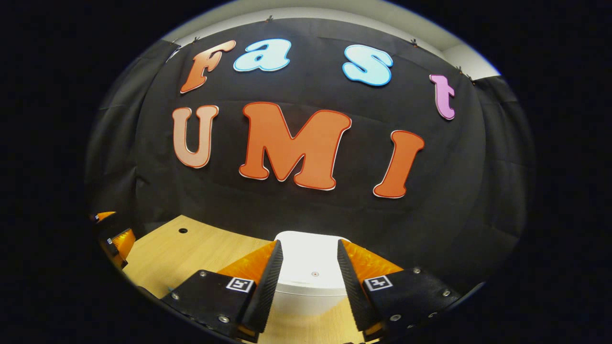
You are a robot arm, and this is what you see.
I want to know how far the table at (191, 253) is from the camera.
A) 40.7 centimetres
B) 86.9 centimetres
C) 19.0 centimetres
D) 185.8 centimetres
A) 40.7 centimetres
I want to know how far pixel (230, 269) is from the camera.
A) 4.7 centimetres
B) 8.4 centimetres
B) 8.4 centimetres
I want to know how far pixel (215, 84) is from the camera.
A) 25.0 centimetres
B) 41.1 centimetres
B) 41.1 centimetres
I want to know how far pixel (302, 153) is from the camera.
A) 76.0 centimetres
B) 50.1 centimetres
B) 50.1 centimetres
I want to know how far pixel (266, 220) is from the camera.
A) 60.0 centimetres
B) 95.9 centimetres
A) 60.0 centimetres
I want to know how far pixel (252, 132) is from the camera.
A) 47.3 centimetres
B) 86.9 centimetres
A) 47.3 centimetres
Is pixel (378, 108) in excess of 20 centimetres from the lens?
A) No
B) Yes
B) Yes
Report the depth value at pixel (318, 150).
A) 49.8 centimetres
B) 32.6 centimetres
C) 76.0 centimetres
A) 49.8 centimetres
